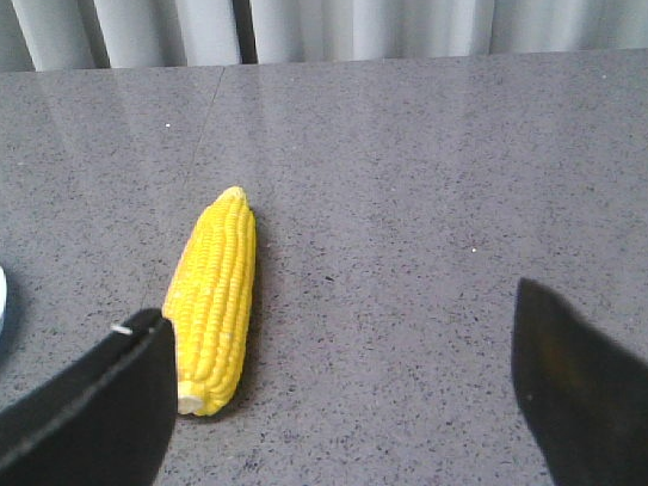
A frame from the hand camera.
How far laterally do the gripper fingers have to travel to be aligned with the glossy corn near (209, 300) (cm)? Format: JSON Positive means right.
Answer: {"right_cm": -7.6}
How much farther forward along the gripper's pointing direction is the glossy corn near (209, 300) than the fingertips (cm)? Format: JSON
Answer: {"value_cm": 18.8}
